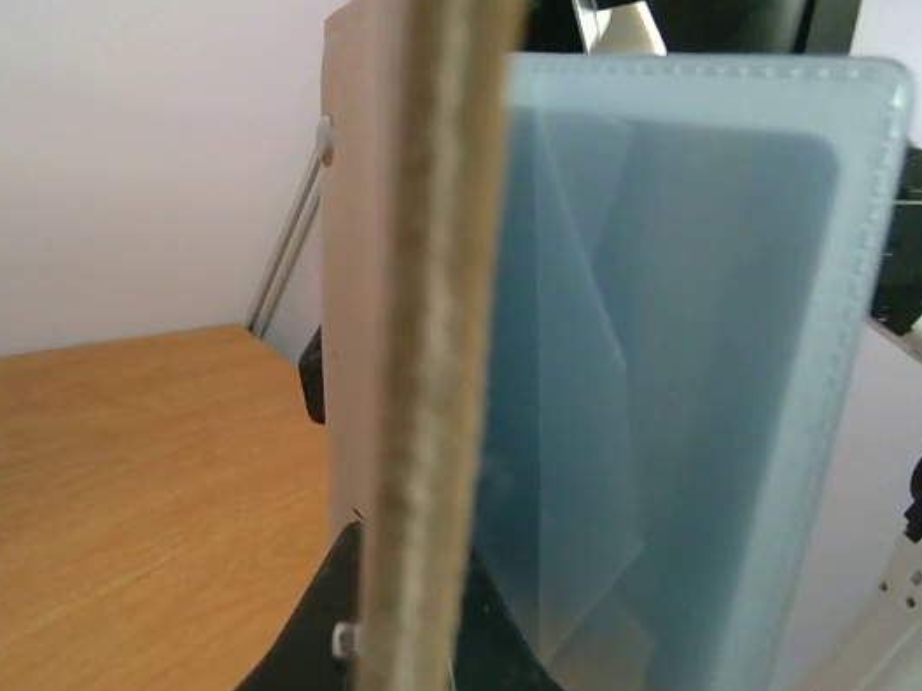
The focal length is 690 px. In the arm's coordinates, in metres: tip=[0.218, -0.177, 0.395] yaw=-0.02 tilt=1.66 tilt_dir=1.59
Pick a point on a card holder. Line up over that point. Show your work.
Card holder: at (683, 392)
Going straight down, the gripper lands: below the picture
Offset right in the picture ~ 0.026 m
Offset up in the picture ~ 0.006 m
Picture right, in the arm's axes = (cos(yaw), sin(yaw)) = (cos(-0.02), sin(-0.02)) = (1.000, -0.020)
Picture up, in the arm's axes = (-sin(yaw), cos(yaw)) = (0.020, 1.000)
Move = offset right * picture right + offset up * picture up = 0.026 * (1.000, -0.020) + 0.006 * (0.020, 1.000) = (0.026, 0.005) m
Goal = tip + move = (0.218, -0.177) + (0.026, 0.005) = (0.244, -0.172) m
Distance to move = sqrt(0.026**2 + 0.005**2) = 0.026 m
Lined up already (within 0.02 m)? 0.026 >= 0.02, so no
